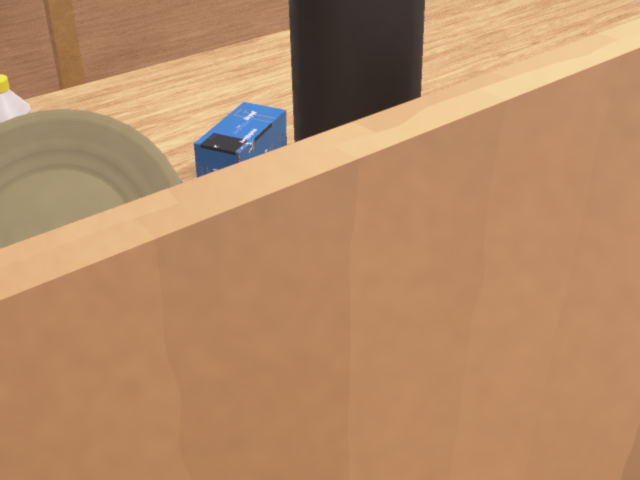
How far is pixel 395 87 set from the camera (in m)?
0.336

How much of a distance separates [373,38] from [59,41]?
10.655 feet

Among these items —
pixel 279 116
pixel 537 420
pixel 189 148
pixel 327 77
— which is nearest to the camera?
pixel 327 77

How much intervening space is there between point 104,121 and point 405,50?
1.368 ft

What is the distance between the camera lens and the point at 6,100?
98.5cm

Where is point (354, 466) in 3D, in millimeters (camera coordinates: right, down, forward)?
(14, 91, 319)

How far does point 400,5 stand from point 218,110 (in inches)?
37.17

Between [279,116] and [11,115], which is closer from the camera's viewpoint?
[11,115]

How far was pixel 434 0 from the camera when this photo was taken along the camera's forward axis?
1.697 m

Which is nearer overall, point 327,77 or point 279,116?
point 327,77

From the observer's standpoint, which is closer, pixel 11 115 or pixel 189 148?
pixel 11 115

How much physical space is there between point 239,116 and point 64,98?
380 millimetres

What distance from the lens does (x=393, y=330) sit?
0.292m

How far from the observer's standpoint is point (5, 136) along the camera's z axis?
2.256 feet

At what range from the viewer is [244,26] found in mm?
4316

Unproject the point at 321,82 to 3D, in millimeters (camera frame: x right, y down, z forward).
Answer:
(1, -66, 335)

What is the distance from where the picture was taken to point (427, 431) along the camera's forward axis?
34.6 cm

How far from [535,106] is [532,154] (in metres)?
0.021

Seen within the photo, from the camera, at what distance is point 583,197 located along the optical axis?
1.118 feet

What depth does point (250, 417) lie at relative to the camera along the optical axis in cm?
26.0

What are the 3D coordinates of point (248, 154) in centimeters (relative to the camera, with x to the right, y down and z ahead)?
(-8.9, -10.7, 99.2)

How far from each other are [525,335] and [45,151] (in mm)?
478

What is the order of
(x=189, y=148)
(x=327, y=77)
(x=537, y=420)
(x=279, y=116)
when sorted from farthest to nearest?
1. (x=189, y=148)
2. (x=279, y=116)
3. (x=537, y=420)
4. (x=327, y=77)
